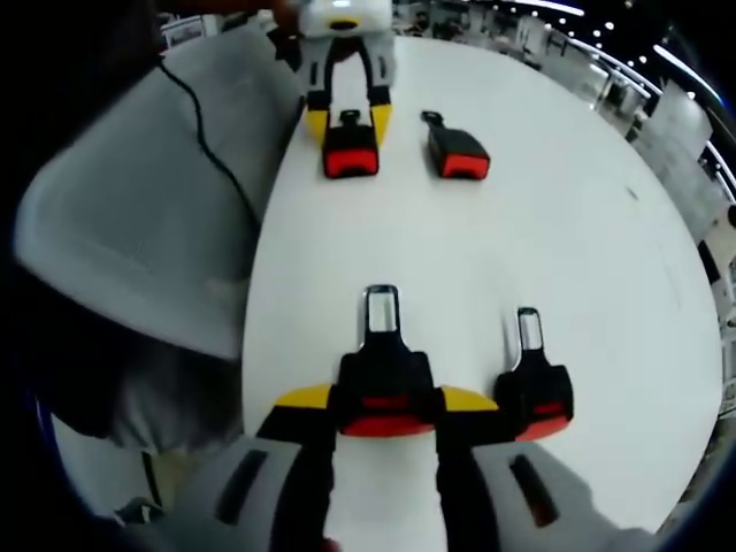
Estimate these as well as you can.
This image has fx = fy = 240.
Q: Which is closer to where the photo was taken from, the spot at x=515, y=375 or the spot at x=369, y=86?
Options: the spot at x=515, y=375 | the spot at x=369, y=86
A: the spot at x=515, y=375
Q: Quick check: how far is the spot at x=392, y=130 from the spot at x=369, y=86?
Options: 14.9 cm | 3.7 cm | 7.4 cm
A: 7.4 cm
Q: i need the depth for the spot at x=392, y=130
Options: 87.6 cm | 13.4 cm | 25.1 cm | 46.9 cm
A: 25.1 cm
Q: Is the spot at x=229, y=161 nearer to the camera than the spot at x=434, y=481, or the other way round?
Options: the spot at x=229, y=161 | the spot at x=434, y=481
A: the spot at x=434, y=481
